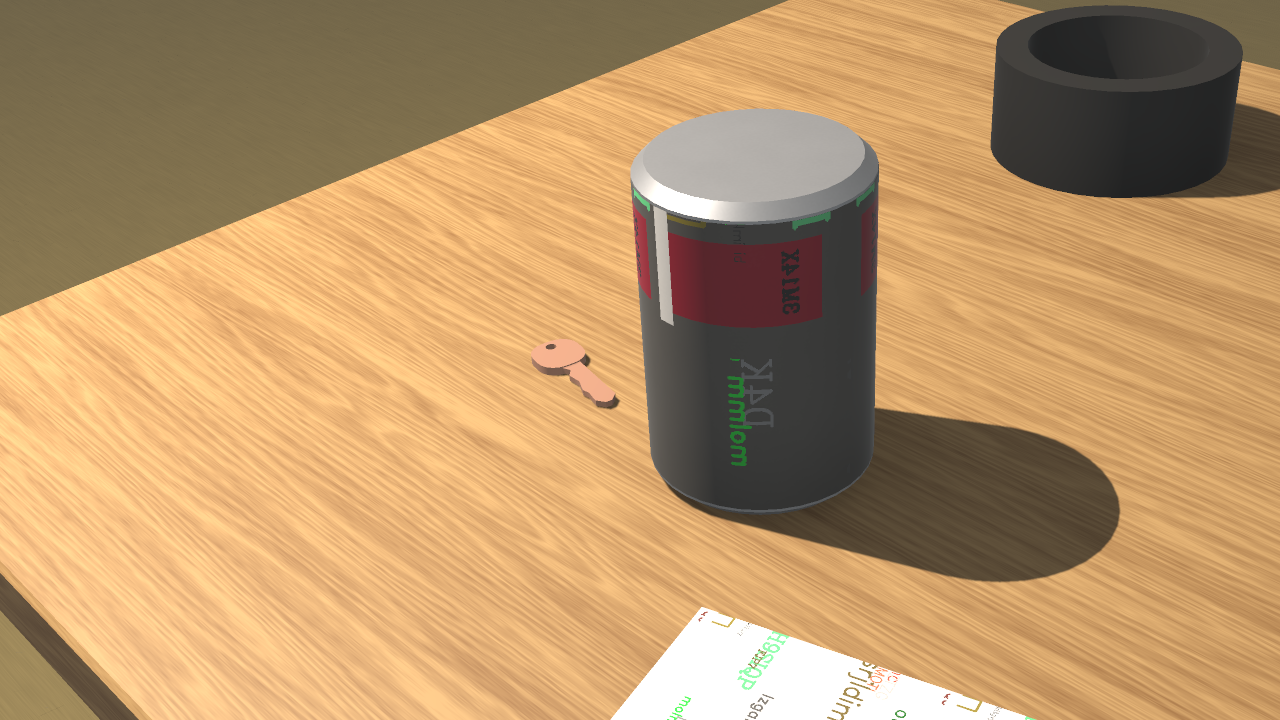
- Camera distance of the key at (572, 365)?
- 22.7 in
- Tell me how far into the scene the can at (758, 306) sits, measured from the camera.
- 17.9 in
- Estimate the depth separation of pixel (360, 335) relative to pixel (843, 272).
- 6.0 in
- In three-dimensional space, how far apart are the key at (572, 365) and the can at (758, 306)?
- 5.4 in
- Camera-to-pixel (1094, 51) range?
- 28.6 in
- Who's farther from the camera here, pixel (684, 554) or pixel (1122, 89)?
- pixel (1122, 89)
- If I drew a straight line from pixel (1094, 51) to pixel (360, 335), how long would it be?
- 14.3 in
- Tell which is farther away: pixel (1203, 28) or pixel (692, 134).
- pixel (1203, 28)
